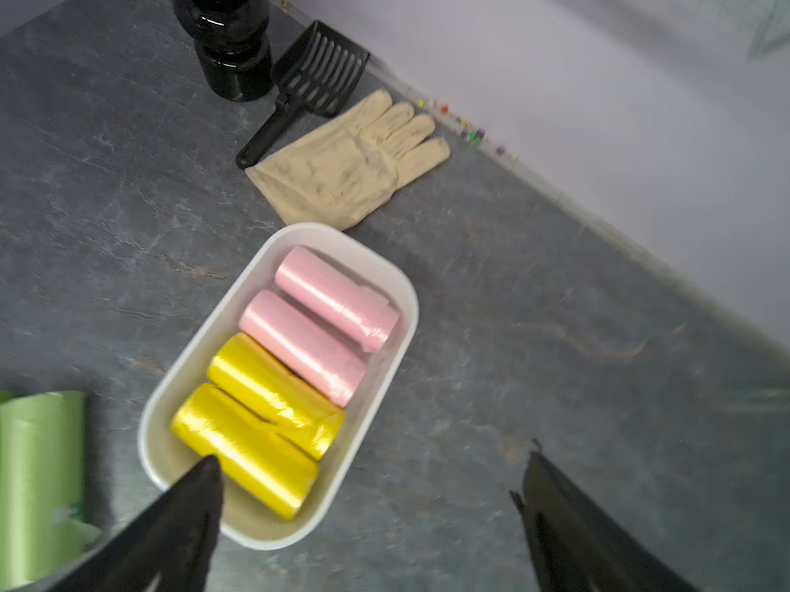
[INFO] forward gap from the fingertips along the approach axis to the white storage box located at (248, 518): 9.8 centimeters
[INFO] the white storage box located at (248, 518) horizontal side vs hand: left
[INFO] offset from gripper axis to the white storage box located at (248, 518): left by 9.8 centimeters, then down by 18.3 centimeters
